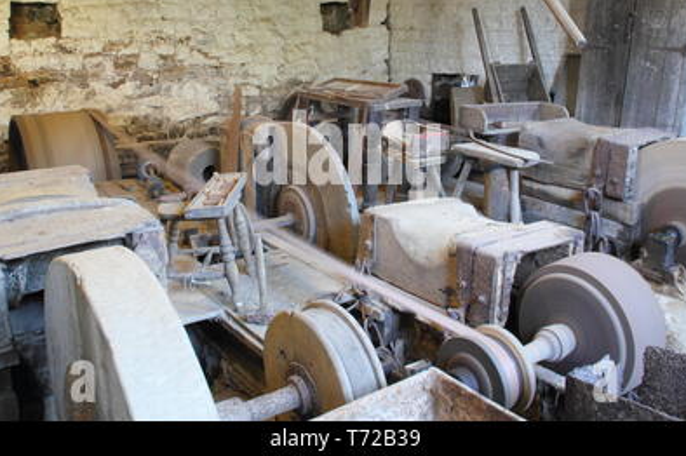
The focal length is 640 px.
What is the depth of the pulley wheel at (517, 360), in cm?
197.6
